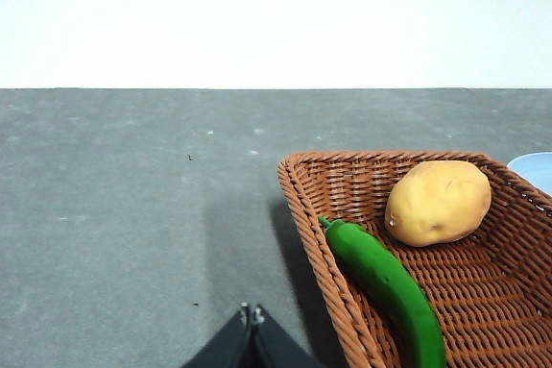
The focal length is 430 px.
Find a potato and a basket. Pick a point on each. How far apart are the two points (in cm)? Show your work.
Potato: at (440, 202), depth ≈ 31.4 cm
Basket: at (487, 282), depth ≈ 31.4 cm
Gap in the image plane ≈ 6.7 cm
Depth gap = 31.4 − 31.4 = 0.0 cm
Straight-line distance = √(gap in the image plane² + depth gap²) = √(6.7² + 0.0²) = 6.7 cm
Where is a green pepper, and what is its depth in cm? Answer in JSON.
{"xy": [375, 269], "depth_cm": 27.9}
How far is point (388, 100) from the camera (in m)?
0.70
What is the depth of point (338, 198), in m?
0.38
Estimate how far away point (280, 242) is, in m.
0.36
